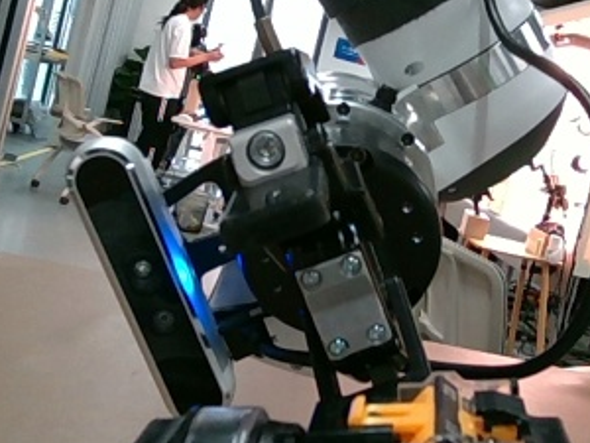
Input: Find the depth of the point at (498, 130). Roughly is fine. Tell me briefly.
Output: Roughly 15 inches from the viewpoint.
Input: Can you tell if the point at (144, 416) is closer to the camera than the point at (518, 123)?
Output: no
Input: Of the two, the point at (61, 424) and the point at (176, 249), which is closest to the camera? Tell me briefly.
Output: The point at (176, 249).
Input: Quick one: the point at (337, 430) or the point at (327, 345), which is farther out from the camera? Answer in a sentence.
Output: The point at (327, 345) is the more distant one.
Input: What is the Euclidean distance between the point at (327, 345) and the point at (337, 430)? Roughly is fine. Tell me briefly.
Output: Straight line: 7 inches.
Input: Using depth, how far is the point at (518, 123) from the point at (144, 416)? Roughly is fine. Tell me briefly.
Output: Approximately 24 inches.
